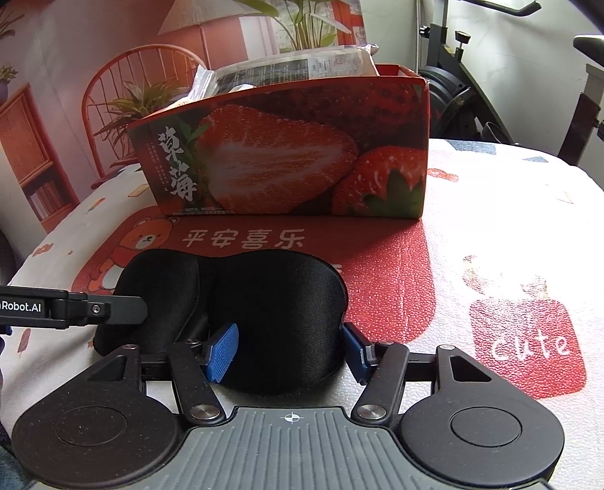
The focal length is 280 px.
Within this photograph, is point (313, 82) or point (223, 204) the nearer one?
point (313, 82)

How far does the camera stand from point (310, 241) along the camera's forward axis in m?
0.248

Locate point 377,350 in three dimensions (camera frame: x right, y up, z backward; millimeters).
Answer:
(33, -33, -99)

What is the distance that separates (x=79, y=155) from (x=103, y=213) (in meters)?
0.476

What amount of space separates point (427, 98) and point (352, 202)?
0.118 metres

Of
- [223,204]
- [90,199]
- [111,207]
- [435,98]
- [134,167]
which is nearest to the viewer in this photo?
[223,204]

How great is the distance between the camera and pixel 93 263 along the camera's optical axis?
29.8cm

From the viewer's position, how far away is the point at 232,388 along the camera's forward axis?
0.450 feet

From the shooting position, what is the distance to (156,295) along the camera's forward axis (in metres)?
0.184

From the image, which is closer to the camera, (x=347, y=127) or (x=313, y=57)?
(x=347, y=127)

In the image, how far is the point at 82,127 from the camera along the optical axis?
0.598m

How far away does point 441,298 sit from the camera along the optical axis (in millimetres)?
175

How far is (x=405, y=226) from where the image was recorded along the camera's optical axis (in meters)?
0.239

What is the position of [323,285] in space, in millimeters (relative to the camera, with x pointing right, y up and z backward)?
(18, -11, -149)

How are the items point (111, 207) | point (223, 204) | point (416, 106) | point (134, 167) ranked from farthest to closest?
point (134, 167), point (111, 207), point (223, 204), point (416, 106)

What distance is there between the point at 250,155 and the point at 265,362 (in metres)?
0.187

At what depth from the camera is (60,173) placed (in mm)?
643

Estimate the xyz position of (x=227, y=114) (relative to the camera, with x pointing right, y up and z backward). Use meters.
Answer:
(-0.055, 0.133, -0.220)

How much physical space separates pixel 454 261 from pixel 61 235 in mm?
595

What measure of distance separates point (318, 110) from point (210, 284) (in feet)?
0.514

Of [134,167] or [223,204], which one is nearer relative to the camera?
[223,204]

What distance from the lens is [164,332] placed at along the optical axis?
0.164 m

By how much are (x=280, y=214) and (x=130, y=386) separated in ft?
0.790
